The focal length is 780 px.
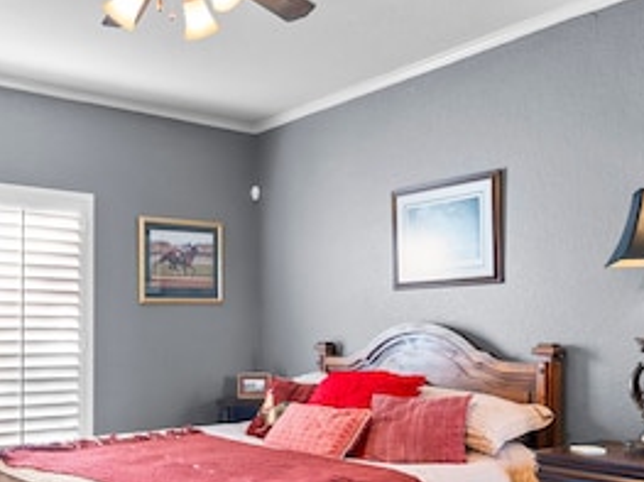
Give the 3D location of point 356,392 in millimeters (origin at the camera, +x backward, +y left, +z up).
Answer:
(-4171, -175, -826)

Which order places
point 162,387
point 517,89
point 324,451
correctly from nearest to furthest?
point 324,451 → point 517,89 → point 162,387

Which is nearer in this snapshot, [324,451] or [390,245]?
[324,451]

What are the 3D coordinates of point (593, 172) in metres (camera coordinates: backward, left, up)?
(-3.96, -1.27, 0.30)

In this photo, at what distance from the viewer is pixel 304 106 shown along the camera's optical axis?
556 centimetres

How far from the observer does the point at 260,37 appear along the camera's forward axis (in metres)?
4.27

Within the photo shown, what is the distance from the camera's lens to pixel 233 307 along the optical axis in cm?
570

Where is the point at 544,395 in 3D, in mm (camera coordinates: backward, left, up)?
(-3907, -1077, -771)

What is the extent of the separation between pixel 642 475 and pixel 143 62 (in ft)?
10.9

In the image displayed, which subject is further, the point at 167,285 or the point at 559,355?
the point at 167,285

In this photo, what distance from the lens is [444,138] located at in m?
4.66

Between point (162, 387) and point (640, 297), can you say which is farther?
point (162, 387)

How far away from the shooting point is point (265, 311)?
19.0ft

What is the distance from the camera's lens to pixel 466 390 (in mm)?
4224

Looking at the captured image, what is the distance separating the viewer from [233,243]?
227 inches

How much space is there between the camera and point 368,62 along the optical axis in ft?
15.6

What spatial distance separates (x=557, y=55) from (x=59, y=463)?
3.10 meters

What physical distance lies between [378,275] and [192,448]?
5.93 ft

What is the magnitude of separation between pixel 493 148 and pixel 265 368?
92.8 inches

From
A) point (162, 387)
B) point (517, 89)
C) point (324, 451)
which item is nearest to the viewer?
point (324, 451)

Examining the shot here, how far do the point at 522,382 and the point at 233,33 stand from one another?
7.64 ft

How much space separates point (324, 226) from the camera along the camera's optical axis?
538 cm

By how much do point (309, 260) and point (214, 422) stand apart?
1.34 metres
